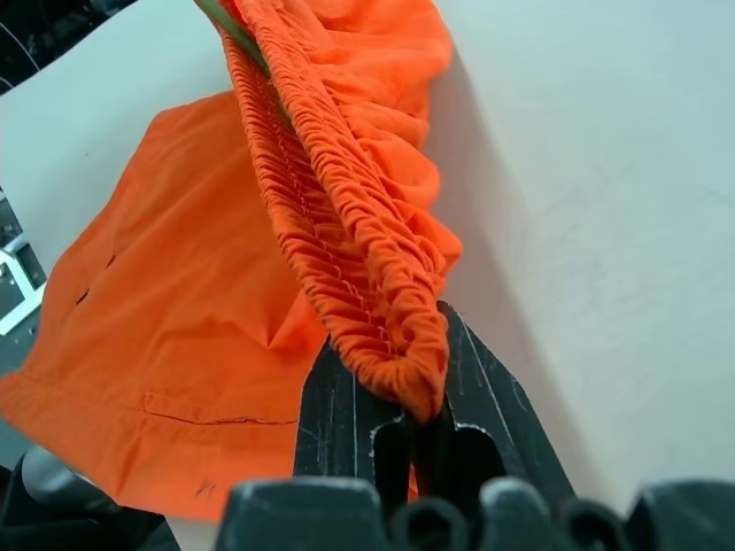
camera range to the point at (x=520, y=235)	7.8 inches
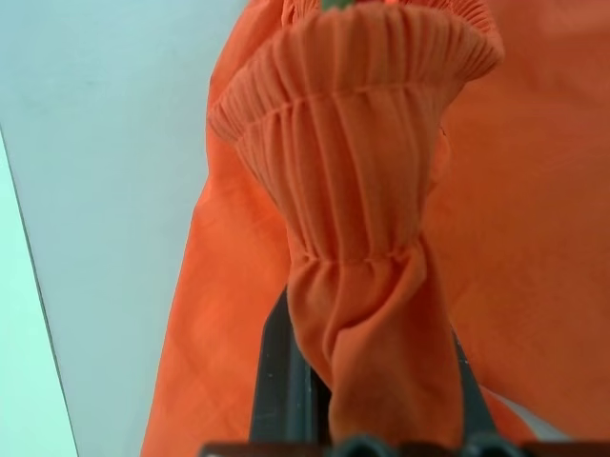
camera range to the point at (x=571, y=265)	5.6 inches
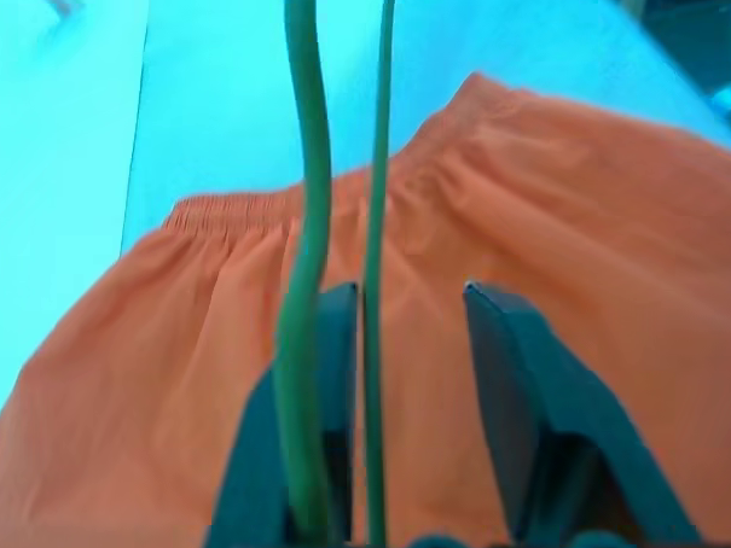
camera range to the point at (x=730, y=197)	7.8 inches
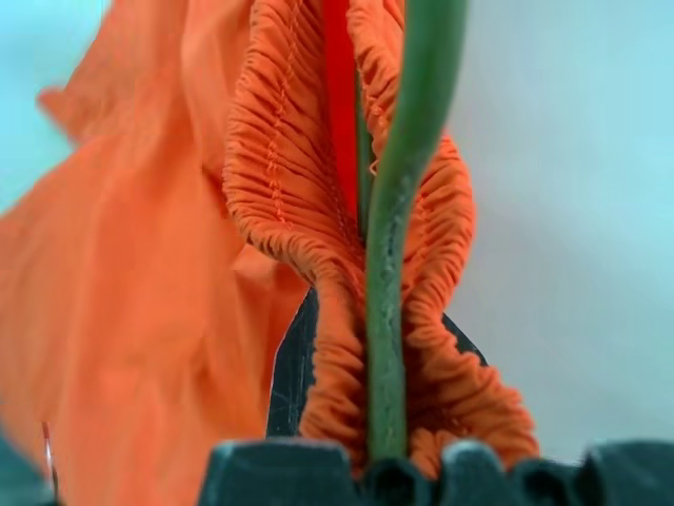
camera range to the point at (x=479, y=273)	7.1 inches
